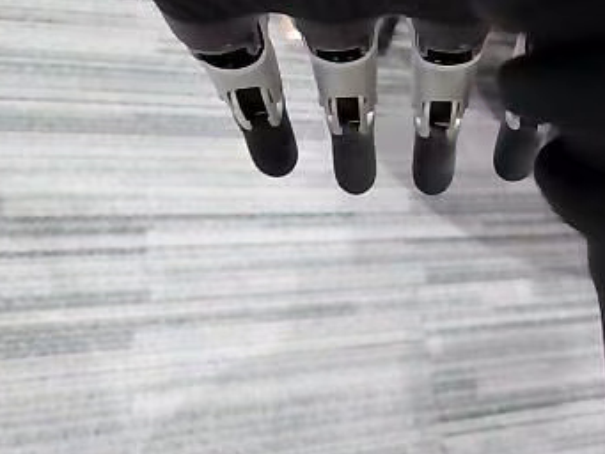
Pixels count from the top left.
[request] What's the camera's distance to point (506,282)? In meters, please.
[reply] It's about 0.603 m away.
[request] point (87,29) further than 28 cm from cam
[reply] Yes
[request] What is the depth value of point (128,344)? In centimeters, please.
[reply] Its depth is about 54.5 cm.
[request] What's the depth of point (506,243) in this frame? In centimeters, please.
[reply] 62.4 cm.
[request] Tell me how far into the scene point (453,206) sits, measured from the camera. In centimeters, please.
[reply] I'd estimate 63.7 cm.
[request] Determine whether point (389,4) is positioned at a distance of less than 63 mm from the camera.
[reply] No
